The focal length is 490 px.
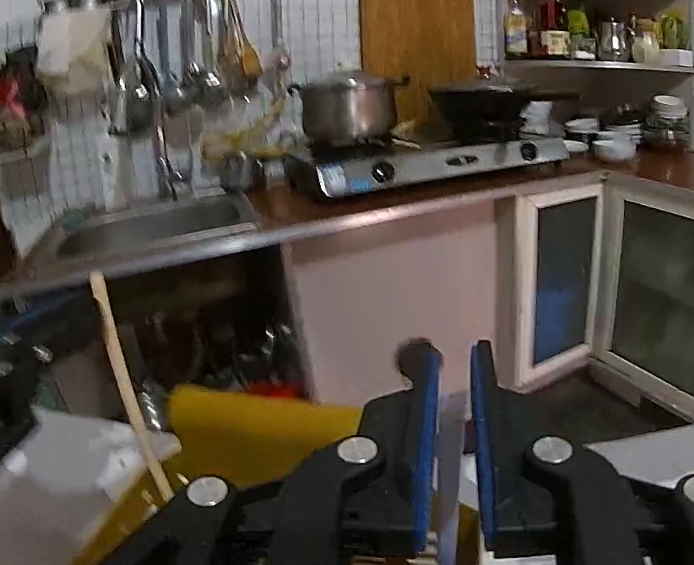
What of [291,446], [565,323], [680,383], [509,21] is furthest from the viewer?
[509,21]

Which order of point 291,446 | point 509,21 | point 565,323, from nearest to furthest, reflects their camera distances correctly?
point 291,446 → point 565,323 → point 509,21

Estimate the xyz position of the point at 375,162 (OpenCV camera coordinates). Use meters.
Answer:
(0.061, -0.263, 1.057)

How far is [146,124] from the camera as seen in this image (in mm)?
1223

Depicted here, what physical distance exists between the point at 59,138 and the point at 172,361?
0.73m

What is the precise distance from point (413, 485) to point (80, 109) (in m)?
1.49

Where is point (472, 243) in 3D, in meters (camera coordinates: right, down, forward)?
(0.315, -0.097, 1.200)

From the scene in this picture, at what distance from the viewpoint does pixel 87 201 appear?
1.32 metres

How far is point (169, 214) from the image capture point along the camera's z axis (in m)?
1.17

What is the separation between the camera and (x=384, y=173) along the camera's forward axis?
1.06 meters

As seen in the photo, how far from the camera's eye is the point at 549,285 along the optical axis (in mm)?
1290

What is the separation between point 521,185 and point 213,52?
3.058ft

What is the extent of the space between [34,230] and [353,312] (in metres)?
1.03

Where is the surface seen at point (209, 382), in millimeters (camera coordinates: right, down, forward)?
(-416, 298, 1399)

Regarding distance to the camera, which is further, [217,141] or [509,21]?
[509,21]

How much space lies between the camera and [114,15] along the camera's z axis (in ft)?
3.62

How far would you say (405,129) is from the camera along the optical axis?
4.544ft

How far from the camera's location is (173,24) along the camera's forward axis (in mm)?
1186

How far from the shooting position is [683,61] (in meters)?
1.26

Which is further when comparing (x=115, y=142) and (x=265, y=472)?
(x=115, y=142)

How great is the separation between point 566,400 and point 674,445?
4.039 feet

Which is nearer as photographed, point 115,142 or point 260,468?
point 260,468

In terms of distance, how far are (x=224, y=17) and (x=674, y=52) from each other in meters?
1.48
